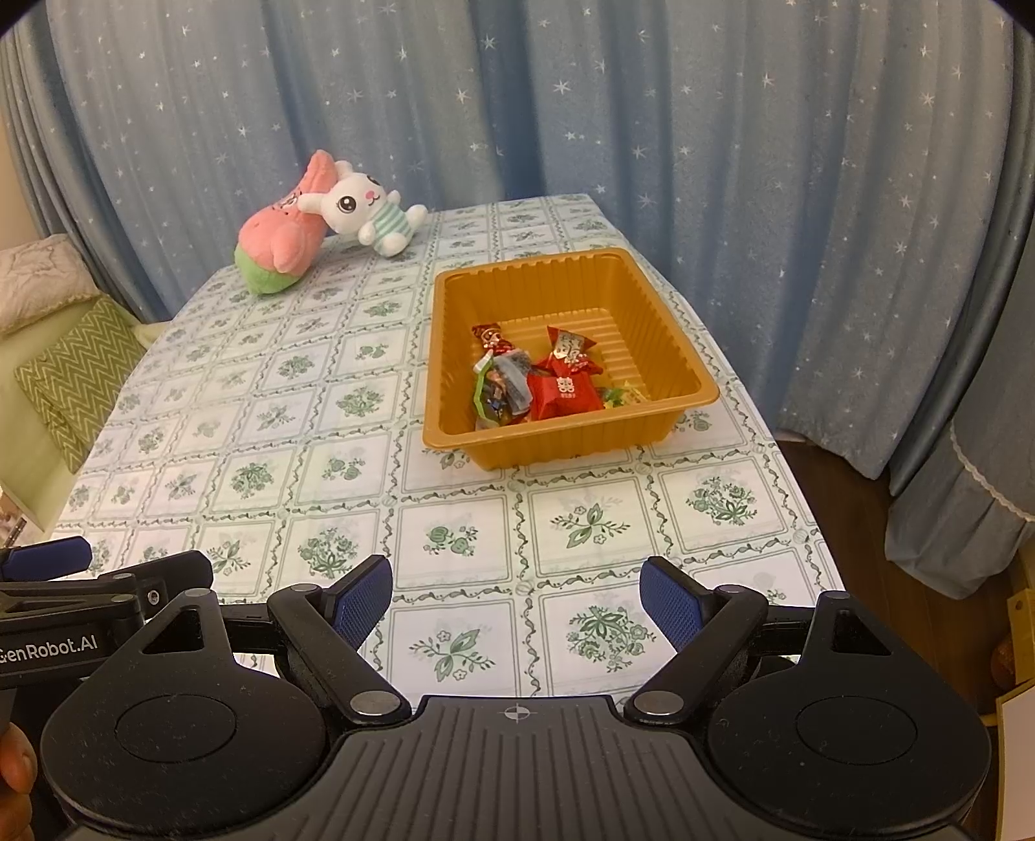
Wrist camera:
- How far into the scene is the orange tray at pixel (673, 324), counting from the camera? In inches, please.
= 15.4
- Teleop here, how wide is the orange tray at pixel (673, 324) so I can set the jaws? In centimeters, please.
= 21.6
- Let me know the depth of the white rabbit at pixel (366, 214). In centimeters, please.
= 65.6
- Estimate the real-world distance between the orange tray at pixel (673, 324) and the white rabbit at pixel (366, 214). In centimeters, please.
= 51.5
